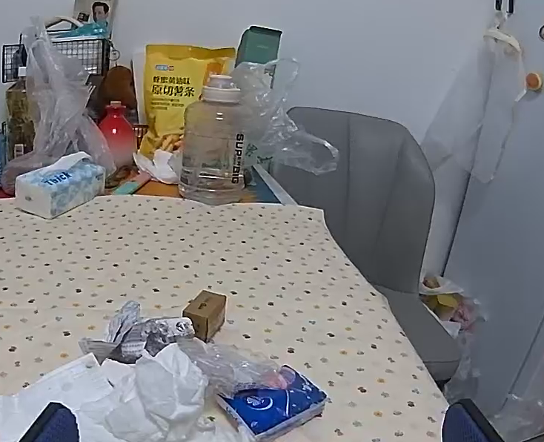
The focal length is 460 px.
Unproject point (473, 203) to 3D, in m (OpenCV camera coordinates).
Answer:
(0.670, -0.072, 1.415)

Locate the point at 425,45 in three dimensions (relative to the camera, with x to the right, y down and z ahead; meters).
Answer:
(0.466, -0.547, 1.275)

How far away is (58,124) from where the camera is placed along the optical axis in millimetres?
797

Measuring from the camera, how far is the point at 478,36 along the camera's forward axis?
1289mm

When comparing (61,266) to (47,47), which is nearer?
(61,266)

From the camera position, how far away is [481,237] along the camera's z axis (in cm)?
137.8

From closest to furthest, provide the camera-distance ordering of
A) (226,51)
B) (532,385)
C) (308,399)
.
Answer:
1. (308,399)
2. (226,51)
3. (532,385)

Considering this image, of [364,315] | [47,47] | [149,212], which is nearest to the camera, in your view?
[364,315]

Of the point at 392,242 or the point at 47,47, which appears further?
the point at 392,242

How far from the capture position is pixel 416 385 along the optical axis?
0.402 m

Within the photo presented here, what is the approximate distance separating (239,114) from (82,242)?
35.6cm

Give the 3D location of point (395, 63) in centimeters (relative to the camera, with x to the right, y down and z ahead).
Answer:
(36.8, -47.8, 127.9)

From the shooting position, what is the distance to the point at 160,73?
961 millimetres

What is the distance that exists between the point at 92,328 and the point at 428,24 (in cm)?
128.3

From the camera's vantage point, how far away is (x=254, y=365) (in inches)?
13.88

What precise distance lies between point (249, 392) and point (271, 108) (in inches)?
24.29

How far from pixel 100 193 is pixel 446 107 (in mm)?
1072

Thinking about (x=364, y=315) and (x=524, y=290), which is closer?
(x=364, y=315)

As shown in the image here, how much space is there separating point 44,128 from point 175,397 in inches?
28.88

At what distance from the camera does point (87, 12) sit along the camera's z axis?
3.240 feet

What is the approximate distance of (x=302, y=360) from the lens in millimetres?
420

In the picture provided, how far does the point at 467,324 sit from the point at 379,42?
2.983ft

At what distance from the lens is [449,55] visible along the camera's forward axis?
51.14 inches
